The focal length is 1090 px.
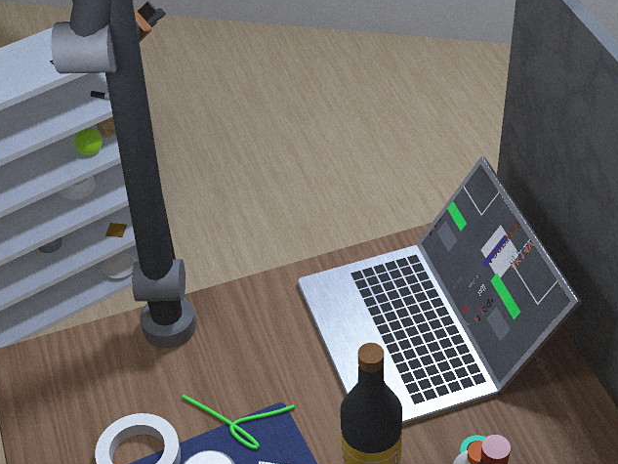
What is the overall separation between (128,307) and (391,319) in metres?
1.415

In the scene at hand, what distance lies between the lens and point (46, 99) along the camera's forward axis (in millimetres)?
2603

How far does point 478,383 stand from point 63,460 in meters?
0.591

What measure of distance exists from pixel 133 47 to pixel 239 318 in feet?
1.650

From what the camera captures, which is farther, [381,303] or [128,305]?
[128,305]

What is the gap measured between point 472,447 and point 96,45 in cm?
66.1

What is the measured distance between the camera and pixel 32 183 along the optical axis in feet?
8.577

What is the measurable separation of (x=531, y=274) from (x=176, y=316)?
0.522 meters

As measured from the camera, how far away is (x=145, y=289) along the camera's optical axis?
1.559 meters

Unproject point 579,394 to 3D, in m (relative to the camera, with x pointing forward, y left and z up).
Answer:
(1.549, -0.386, -0.231)

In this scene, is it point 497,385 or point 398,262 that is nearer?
point 497,385

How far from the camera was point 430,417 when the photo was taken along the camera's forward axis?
5.032ft

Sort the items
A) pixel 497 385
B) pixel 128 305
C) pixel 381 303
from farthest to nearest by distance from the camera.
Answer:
pixel 128 305 → pixel 381 303 → pixel 497 385

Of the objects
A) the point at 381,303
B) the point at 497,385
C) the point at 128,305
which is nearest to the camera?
the point at 497,385

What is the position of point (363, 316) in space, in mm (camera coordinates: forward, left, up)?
(1649, -83, -128)

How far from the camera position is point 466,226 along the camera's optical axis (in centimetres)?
165.5

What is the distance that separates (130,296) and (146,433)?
1.438m

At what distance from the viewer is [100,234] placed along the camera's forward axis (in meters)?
2.885

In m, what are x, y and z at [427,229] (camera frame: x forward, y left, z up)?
(1.785, -0.194, 0.005)

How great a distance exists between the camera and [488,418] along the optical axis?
152.8 centimetres

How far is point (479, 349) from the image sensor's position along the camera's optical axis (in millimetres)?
1588

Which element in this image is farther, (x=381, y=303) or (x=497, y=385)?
(x=381, y=303)

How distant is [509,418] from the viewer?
5.008ft
